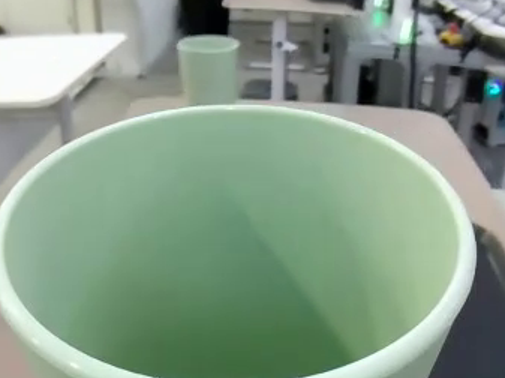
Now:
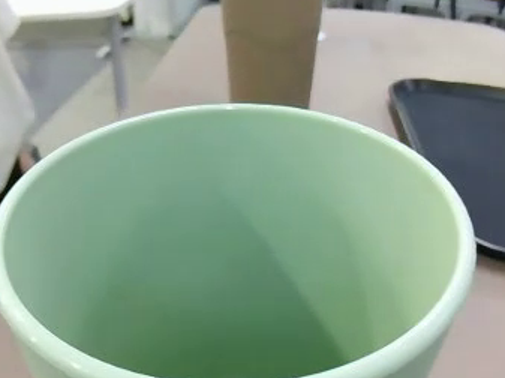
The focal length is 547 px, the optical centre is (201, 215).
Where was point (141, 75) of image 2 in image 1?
[109, 119]
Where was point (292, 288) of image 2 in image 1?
moved
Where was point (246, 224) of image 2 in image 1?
moved
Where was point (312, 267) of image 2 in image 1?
moved
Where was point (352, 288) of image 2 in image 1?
moved
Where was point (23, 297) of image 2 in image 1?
on the gripper
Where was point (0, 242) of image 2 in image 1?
on the gripper
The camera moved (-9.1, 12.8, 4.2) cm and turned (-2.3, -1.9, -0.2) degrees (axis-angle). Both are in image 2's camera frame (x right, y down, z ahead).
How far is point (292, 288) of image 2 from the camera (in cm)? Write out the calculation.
Match in image 1: it moved, so can't triangulate
Depth by eye ≈ 13.2 cm
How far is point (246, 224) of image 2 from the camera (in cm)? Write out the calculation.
Match in image 1: it moved, so can't triangulate
Depth by eye ≈ 12.7 cm
